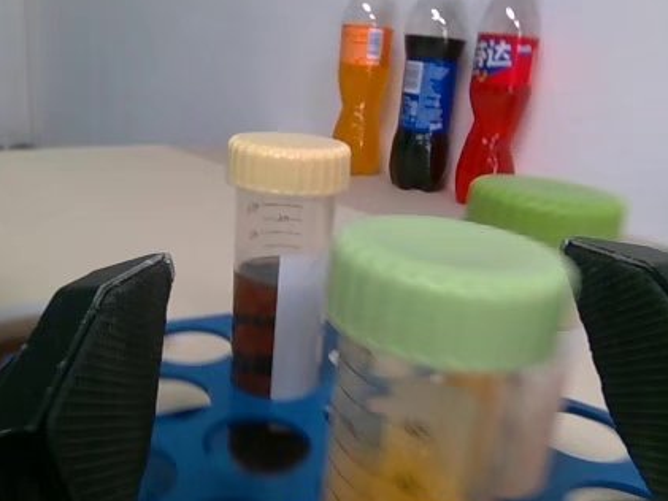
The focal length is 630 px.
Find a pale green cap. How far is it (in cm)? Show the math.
Position in the image: (435, 292)
Opposite edges: (331, 269), (560, 320)
Span in pixels = sqrt((560 - 331)**2 + (320 - 269)**2) = 235 px
Real span ~ 3.2 cm
Distance = focal length * real span / span in pixels = 630 * 3.2 / 235 = 8.6 cm
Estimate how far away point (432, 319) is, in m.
0.079
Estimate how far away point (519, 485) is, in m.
0.151
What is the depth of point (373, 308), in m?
0.085
